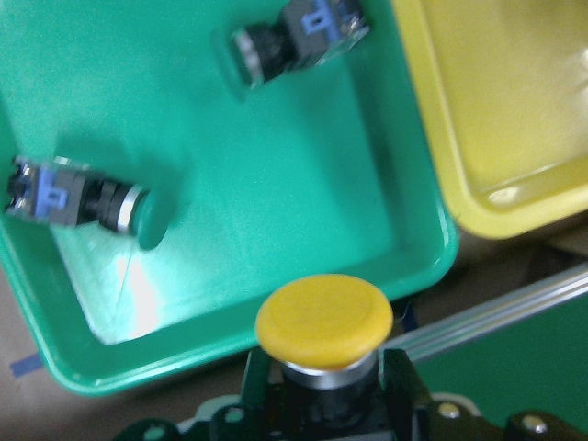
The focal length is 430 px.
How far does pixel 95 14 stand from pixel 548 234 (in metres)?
0.31

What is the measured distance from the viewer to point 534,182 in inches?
10.55

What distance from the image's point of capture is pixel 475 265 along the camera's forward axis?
0.928ft

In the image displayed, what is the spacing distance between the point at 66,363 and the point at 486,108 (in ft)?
0.97

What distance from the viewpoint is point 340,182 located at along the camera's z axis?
26.5cm

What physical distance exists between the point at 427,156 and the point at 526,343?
0.11 meters

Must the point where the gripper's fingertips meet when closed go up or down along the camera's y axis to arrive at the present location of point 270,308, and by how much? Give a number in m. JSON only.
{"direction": "up", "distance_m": 0.030}

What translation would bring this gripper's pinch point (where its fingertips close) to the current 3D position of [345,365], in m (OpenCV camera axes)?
(0.002, -0.017, -0.039)

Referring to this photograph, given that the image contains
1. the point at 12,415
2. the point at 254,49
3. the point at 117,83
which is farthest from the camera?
the point at 12,415

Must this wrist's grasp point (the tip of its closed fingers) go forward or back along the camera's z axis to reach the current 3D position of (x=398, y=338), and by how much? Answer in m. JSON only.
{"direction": "forward", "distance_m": 0.079}

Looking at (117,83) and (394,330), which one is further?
(394,330)

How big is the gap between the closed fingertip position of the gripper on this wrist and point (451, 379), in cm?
9.3

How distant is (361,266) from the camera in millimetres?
272

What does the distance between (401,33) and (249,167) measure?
113 mm

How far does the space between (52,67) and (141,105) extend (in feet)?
0.17

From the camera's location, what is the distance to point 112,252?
261 millimetres

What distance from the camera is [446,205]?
0.24 m

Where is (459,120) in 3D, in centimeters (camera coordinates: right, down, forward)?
(10.1, -6.2, 26.4)

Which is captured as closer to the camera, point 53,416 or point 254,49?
point 254,49

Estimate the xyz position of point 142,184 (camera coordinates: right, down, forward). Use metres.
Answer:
(-0.092, -0.022, 0.256)

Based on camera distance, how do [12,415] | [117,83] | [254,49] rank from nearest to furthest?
1. [254,49]
2. [117,83]
3. [12,415]

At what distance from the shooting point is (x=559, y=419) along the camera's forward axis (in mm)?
105

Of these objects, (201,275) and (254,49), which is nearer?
(254,49)

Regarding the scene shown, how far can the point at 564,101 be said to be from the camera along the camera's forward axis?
10.54 inches

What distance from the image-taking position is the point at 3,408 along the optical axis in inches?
10.80

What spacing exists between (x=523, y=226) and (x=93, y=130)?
0.26 meters

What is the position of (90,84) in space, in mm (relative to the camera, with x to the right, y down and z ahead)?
(-118, -78, 245)
